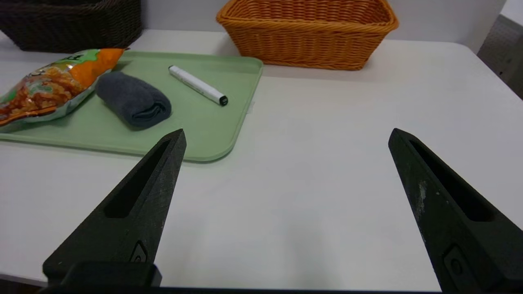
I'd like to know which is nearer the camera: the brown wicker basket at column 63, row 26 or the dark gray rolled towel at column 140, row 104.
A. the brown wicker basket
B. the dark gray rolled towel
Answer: B. the dark gray rolled towel
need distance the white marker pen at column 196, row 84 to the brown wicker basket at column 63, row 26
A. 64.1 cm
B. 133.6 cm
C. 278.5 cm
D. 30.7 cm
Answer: D. 30.7 cm
